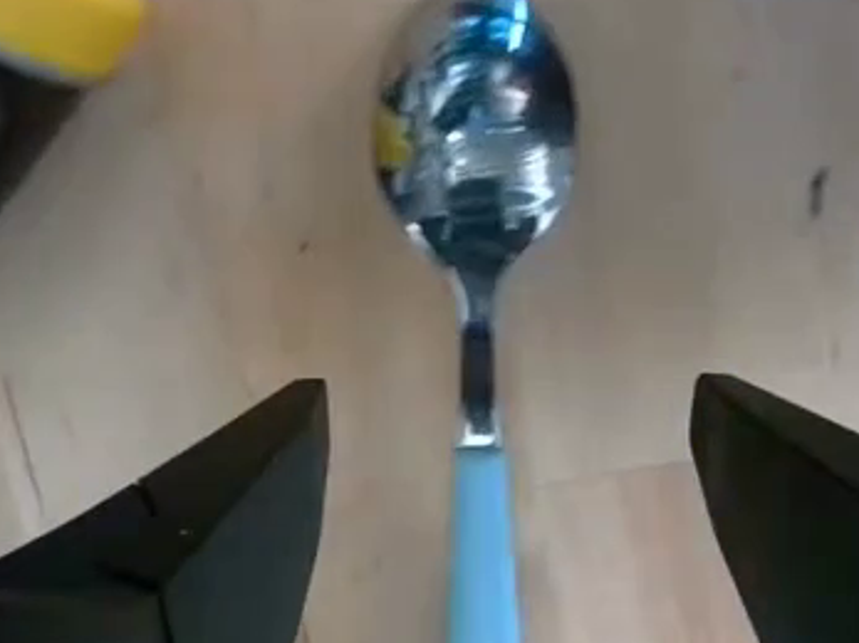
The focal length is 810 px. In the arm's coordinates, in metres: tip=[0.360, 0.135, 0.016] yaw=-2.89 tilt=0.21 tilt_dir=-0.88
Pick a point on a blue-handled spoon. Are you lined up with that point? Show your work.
Blue-handled spoon: at (479, 216)
Spot straight below the gripper: (528, 373)
Error right in the image ≈ -0.007 m
Error up in the image ≈ 0.028 m
Image right, in the arm's axes = (cos(yaw), sin(yaw)) = (cos(-2.89), sin(-2.89)) = (-0.969, -0.249)
Image up, in the arm's axes = (-sin(yaw), cos(yaw)) = (0.249, -0.969)
Move = error right × image right + error up × image up = -0.007 × (-0.969, -0.249) + 0.028 × (0.249, -0.969) = (0.014, -0.025) m
Target = tip + move = (0.360, 0.135) + (0.014, -0.025) = (0.374, 0.110) m
Length of the move = √(0.014² + (-0.025)²) = 0.029 m
Lined up (within 0.02 m)? 0.029 ≥ 0.02, so no
